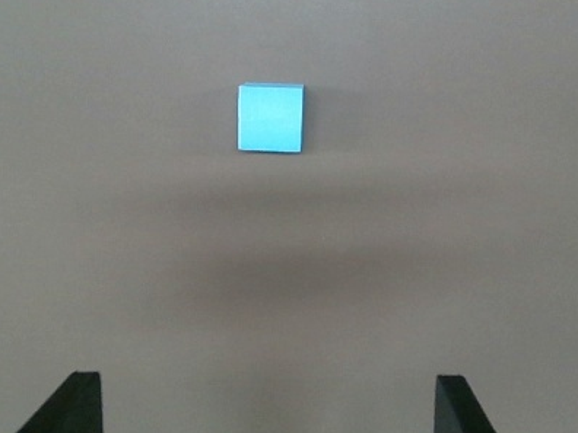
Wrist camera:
claw alignment to the blue block at (267, 107)	Left 2.7 cm, then up 9.1 cm
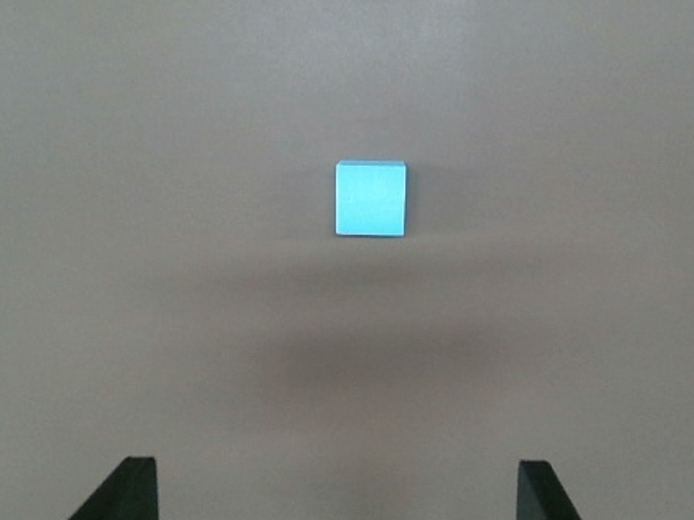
claw alignment to the blue block at (368, 186)	Right 0.1 cm, then up 7.7 cm
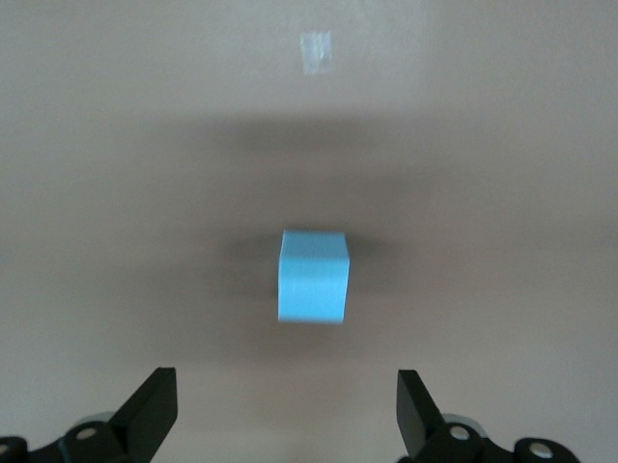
claw alignment to the blue block at (314, 259)	Right 1.2 cm, then up 2.8 cm
